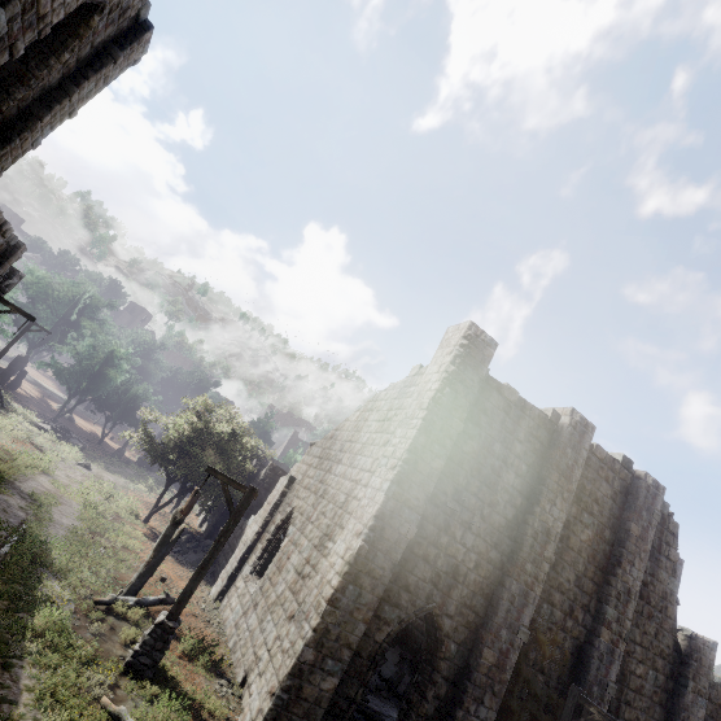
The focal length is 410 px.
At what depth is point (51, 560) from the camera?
12.6 metres

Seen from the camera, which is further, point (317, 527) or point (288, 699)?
point (317, 527)

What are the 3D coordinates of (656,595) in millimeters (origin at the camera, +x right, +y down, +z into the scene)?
(11162, 8850, 15096)

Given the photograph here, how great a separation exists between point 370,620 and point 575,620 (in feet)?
24.7

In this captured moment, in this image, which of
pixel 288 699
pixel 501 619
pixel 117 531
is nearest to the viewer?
pixel 288 699

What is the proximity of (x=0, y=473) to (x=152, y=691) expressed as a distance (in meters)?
14.2

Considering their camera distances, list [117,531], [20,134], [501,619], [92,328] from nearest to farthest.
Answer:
[20,134]
[501,619]
[117,531]
[92,328]

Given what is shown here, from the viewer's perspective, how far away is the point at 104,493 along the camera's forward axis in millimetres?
24739

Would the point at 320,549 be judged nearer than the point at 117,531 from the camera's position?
Yes

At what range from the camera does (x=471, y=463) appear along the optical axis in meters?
12.9

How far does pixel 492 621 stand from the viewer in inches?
473

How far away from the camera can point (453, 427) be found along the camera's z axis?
40.5 feet

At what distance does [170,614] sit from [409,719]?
695 centimetres

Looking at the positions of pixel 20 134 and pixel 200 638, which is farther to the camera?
pixel 200 638

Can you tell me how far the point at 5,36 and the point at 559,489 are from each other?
16970 millimetres

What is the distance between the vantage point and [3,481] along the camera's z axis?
1764cm

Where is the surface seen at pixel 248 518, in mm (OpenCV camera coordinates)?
(-6239, 8933, 23753)

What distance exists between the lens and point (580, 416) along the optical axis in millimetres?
14243

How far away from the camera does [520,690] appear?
40.7 ft

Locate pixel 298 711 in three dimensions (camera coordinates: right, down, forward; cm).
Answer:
(-140, 821, 978)

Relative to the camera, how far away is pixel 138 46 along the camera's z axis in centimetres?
1208

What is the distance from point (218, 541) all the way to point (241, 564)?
8589 mm

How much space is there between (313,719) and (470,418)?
28.5ft
